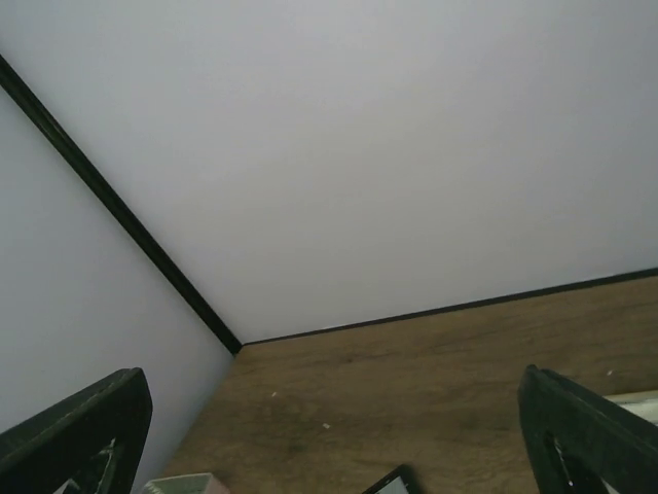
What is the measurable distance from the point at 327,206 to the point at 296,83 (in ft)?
0.74

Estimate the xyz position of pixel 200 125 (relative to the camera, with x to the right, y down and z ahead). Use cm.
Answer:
(-23.5, -22.7, 74.5)

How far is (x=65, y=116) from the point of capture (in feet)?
2.78

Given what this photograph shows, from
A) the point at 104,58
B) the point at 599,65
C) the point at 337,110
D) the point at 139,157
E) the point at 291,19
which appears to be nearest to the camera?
the point at 599,65

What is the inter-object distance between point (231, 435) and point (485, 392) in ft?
1.63

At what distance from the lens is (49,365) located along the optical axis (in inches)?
30.03

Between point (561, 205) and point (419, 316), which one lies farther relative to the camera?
point (419, 316)

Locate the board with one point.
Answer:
[393,482]

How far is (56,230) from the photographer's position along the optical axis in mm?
834

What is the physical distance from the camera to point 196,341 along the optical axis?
104.0 cm

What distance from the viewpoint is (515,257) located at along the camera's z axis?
0.69m

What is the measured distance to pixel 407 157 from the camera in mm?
651

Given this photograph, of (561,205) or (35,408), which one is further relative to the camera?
(35,408)

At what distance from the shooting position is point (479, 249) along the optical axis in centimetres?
70.1

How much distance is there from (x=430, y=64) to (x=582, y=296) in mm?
423

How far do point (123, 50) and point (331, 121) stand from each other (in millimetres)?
400

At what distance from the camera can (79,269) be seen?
852 mm

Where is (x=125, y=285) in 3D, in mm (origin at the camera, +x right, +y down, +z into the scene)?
(-466, 90, 925)
